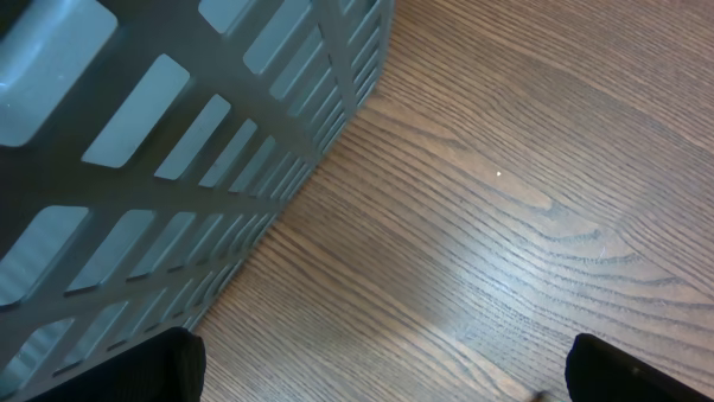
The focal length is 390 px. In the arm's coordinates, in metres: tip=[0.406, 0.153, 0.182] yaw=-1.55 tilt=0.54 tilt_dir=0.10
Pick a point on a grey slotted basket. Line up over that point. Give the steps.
Grey slotted basket: pixel (131, 223)
Going straight down, the gripper lands at: (391, 283)
Gap right in the picture ≈ -0.075 m
Gap up in the picture ≈ 0.033 m
Picture right, in the arm's axes = (cos(yaw), sin(yaw)) = (cos(-1.55), sin(-1.55)) = (0.021, -1.000)
Picture up, in the arm's axes = (-sin(yaw), cos(yaw)) = (1.000, 0.021)
Move = gap right × picture right + gap up × picture up = -0.075 × (0.021, -1.000) + 0.033 × (1.000, 0.021) = (0.031, 0.076) m
Target = tip + move = (0.406, 0.153) + (0.031, 0.076) = (0.437, 0.229) m
Distance to move = √(0.031² + 0.076²) = 0.082 m
Lined up to begin with (within 0.02 m)? 0.082 ≥ 0.02, so no
